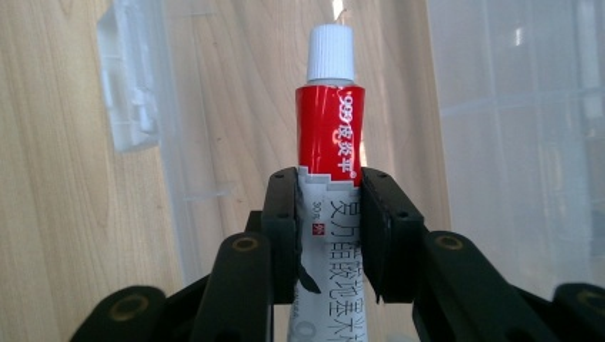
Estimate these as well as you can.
Estimate how far from the lens the tube @ (328, 134) is. Answer: ~9.3 centimetres.
How far is the spot at pixel (473, 83) from where the picture was taken? Answer: ~25.1 centimetres.
Which is the far one, the spot at pixel (451, 223) or the spot at pixel (154, 268)? Answer: The spot at pixel (451, 223).
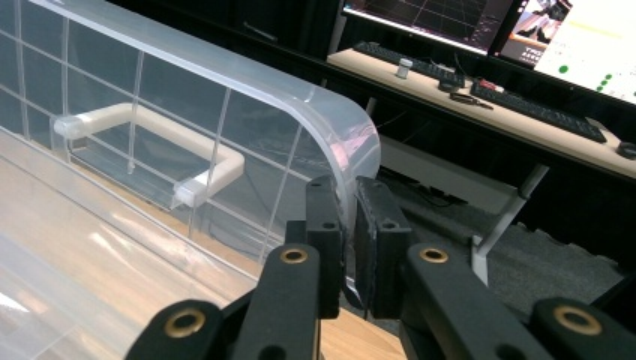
Estimate how far from the lens the spot at pixel (363, 338) is. Answer: ~36.1 centimetres.
How far is the spot at pixel (501, 215) from where the picture was taken? Answer: ~144.8 centimetres.
Which is the far one, the spot at pixel (459, 170) or the spot at pixel (600, 302)? Answer: The spot at pixel (459, 170).
